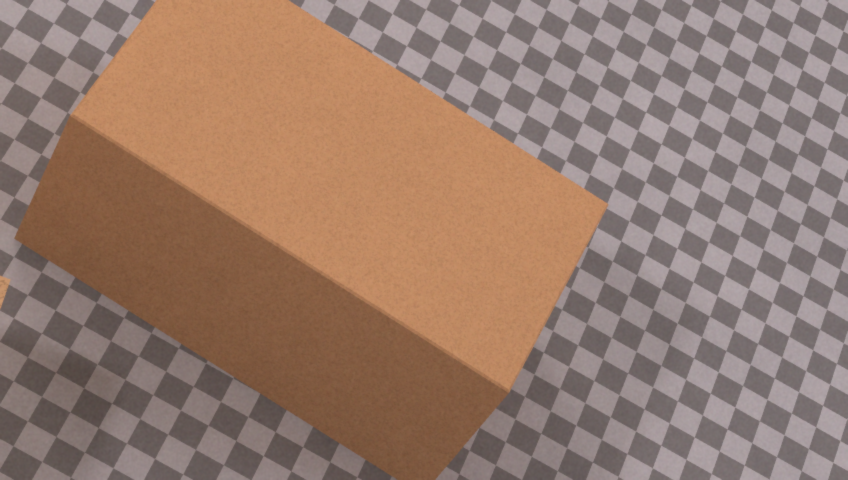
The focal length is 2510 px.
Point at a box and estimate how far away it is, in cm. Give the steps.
Pixel: (312, 225)
Edges: (94, 83), (527, 356)
Size in pixels = √((527 - 94)² + (356 - 83)²) = 512 px
True size ≈ 18.7 cm
Depth = focal length × true size / size in pixels = 2510 × 18.7 / 512 = 91.7 cm
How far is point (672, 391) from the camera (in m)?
1.053
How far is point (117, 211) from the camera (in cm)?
93.3
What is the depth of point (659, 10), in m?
1.162
